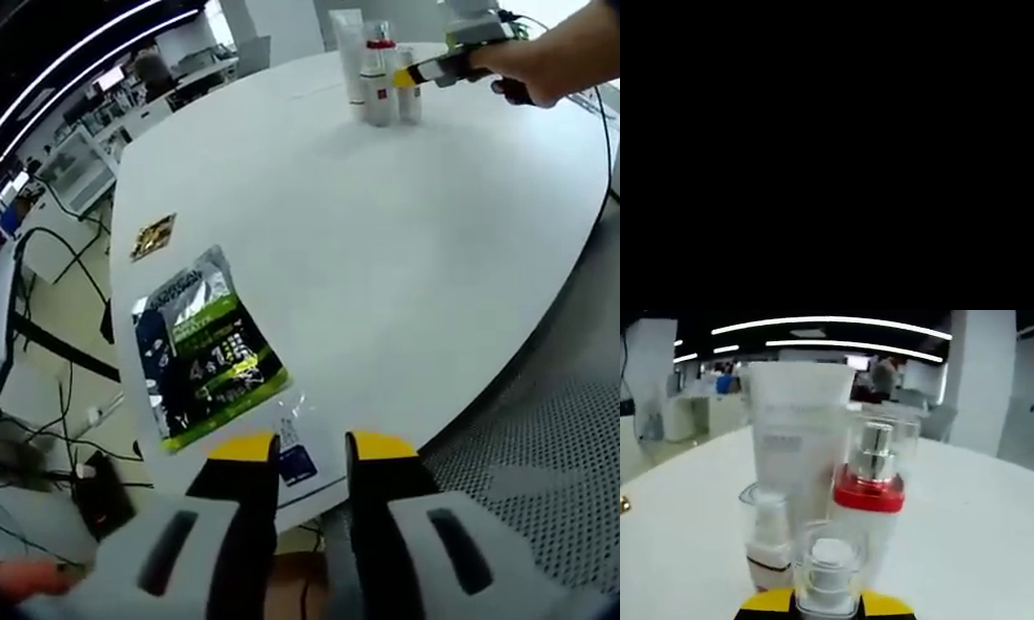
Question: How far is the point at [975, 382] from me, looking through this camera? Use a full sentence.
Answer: The distance from the camera to the point at [975, 382] is 1.997 m.

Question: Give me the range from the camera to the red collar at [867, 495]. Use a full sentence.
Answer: Seen from the camera, the red collar at [867, 495] lies at a depth of 0.104 m.

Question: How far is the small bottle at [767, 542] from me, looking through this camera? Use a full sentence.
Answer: The distance between the camera and the small bottle at [767, 542] comes out to 0.109 m.

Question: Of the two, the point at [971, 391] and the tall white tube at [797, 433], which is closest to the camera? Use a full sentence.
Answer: Comparing the point at [971, 391] with the tall white tube at [797, 433], the nearer to the camera is the tall white tube at [797, 433].

